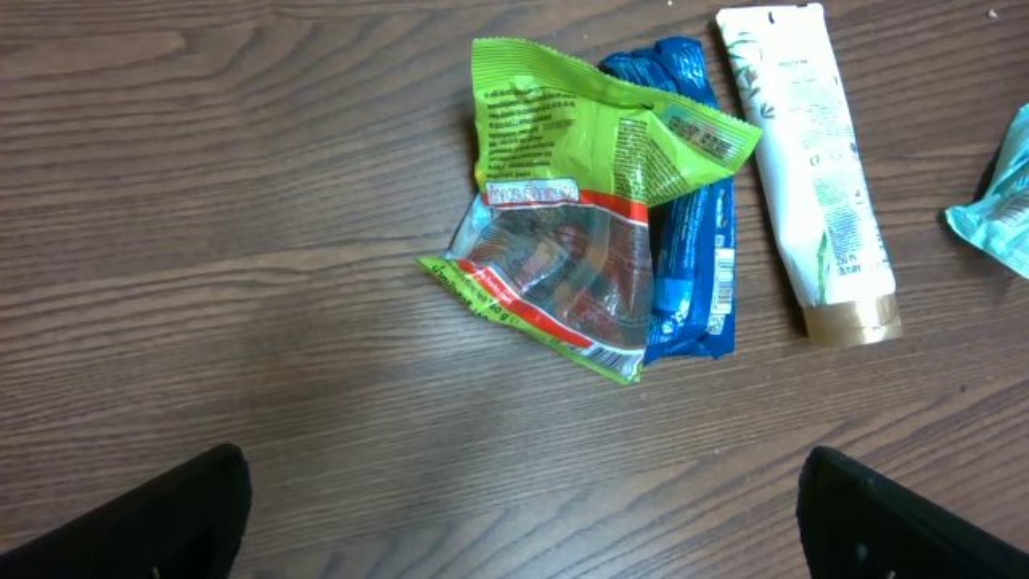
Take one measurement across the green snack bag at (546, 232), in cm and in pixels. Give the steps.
Physical size ≈ 12.9 cm
Edges: (503, 322), (621, 80)
Size in pixels = √((621 − 503)² + (322 − 80)²) = 269 px
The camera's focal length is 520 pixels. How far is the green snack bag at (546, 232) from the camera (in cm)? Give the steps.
Depth = focal length × physical size / size in pixels = 520 × 12.9 / 269 = 24.9 cm
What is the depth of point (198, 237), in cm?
27.0
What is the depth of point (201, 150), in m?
0.272
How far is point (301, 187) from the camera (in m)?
0.280
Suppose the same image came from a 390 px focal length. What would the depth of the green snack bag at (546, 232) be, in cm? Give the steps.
Depth = focal length × physical size / size in pixels = 390 × 12.9 / 269 = 18.7 cm
